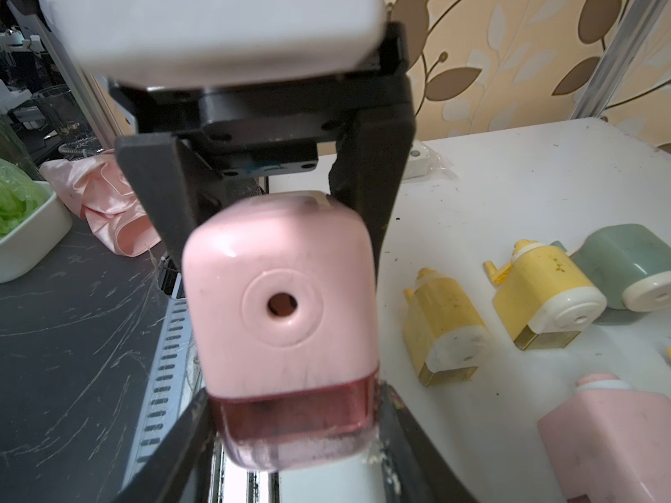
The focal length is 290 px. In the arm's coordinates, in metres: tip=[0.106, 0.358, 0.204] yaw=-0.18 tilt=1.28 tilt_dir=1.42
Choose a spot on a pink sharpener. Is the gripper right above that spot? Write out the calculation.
Pink sharpener: at (278, 258)
Spot straight below the gripper: (297, 406)
Gap right in the picture ≈ -0.001 m
Gap up in the picture ≈ 0.018 m
Picture right, in the arm's axes = (cos(yaw), sin(yaw)) = (cos(-0.18), sin(-0.18)) = (0.984, -0.179)
Picture up, in the arm's axes = (-sin(yaw), cos(yaw)) = (0.179, 0.984)
Move = gap right * picture right + gap up * picture up = -0.001 * (0.984, -0.179) + 0.018 * (0.179, 0.984) = (0.002, 0.018) m
Goal = tip + move = (0.106, 0.358) + (0.002, 0.018) = (0.108, 0.376) m
Length of the move = sqrt(0.002^2 + 0.018^2) = 0.018 m
Lined up (within 0.02 m)? 0.018 < 0.02, so yes
